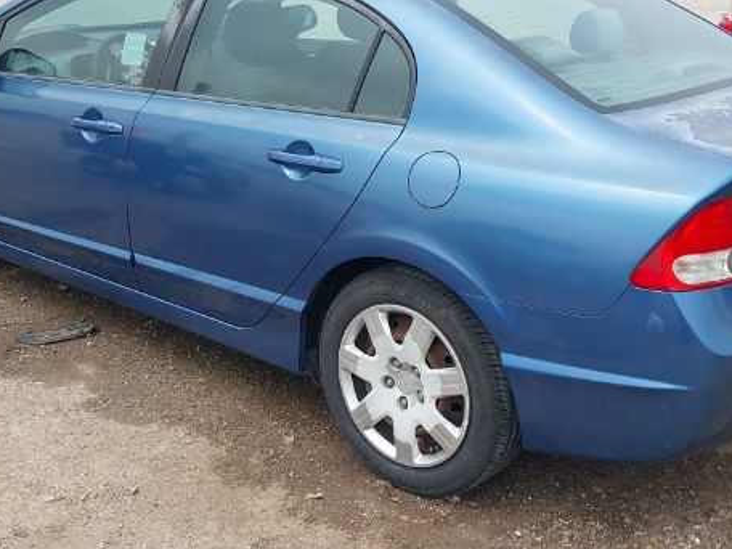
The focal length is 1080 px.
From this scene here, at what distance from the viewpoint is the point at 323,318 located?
347 centimetres

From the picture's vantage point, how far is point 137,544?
312 centimetres

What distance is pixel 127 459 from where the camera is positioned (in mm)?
3558

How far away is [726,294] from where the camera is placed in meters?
2.73

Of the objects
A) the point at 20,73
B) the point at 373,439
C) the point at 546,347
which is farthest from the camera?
the point at 20,73

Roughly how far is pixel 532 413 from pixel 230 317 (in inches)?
46.4

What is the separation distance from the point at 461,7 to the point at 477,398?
1.19 metres

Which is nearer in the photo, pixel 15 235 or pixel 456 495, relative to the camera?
pixel 456 495

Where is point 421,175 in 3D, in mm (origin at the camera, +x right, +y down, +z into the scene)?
(155, -277, 3020)

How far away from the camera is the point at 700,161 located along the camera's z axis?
8.93ft

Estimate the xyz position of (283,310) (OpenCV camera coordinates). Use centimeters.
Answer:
(-27, 11, 349)

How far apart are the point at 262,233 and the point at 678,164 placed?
1.33m

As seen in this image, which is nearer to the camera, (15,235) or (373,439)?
(373,439)

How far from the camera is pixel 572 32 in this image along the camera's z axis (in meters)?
3.41

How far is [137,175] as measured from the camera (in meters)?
3.80

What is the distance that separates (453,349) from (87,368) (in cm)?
175

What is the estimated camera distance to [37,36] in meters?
4.43

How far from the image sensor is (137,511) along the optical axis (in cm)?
328

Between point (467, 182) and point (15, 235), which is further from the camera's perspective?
point (15, 235)

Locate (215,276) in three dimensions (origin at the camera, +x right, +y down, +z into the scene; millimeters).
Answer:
(-508, 7, 3663)

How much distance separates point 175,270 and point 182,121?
0.53 metres

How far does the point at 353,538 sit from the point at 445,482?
0.31m

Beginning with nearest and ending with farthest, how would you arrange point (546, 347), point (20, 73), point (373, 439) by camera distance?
point (546, 347) → point (373, 439) → point (20, 73)
